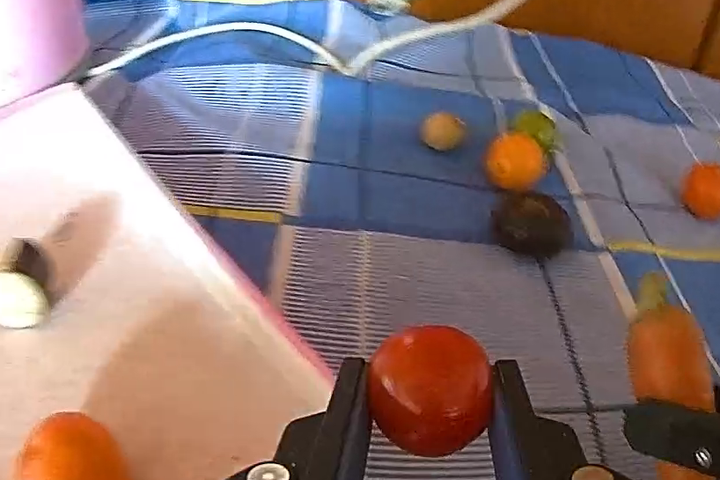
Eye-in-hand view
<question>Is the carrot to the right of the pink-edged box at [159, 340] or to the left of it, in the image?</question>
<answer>Right.</answer>
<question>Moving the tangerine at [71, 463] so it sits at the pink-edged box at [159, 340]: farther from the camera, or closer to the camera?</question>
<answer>Farther.</answer>
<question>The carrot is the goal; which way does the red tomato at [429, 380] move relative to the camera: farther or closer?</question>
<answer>Farther.</answer>
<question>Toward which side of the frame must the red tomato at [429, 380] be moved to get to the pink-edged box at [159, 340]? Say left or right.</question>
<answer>Left.</answer>
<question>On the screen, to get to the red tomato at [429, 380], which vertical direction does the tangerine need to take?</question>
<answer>Up.</answer>
